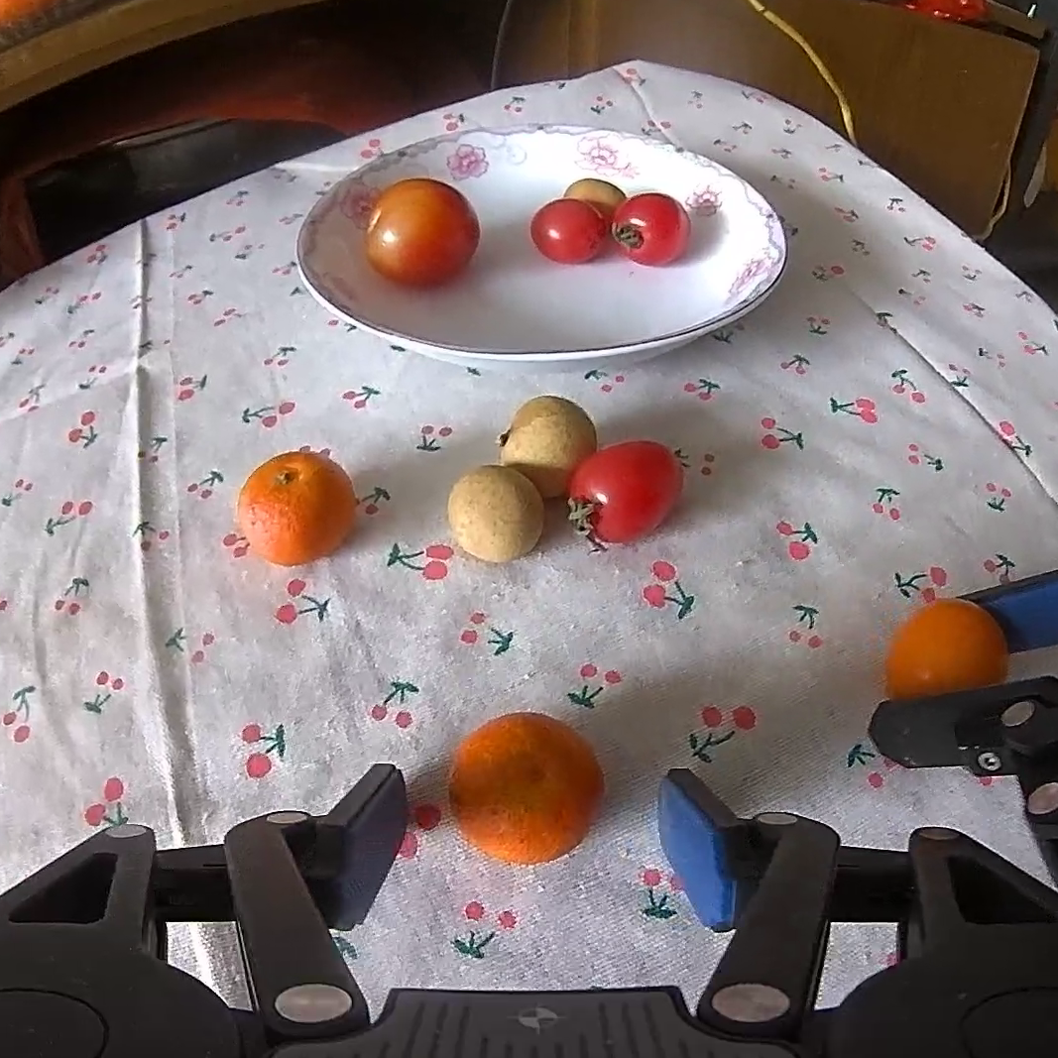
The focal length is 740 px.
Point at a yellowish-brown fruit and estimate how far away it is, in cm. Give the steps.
Location: (551, 433)
Edge pixels: (513, 417), (578, 464)
Apparent size = sqrt((578 - 513)^2 + (464 - 417)^2) = 80 px
Real size: about 2.3 cm
Distance from the camera = focal length * real size / apparent size = 740 * 2.3 / 80 = 21.3 cm
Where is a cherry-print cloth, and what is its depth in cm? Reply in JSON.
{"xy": [40, 639], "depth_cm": 19.0}
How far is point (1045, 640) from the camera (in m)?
0.156
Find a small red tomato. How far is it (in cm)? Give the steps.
Location: (624, 491)
Edge pixels: (568, 491), (680, 491)
Apparent size = 680 - 568 = 112 px
Real size: about 3.1 cm
Distance from the camera = focal length * real size / apparent size = 740 * 3.1 / 112 = 20.5 cm
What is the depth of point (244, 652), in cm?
18.9
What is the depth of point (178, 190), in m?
0.376
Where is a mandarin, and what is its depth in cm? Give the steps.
Location: (525, 777)
Edge pixels: (453, 814), (597, 763)
Apparent size = sqrt((597 - 453)^2 + (814 - 763)^2) = 153 px
Real size: about 3.1 cm
Distance from the camera = focal length * real size / apparent size = 740 * 3.1 / 153 = 15.0 cm
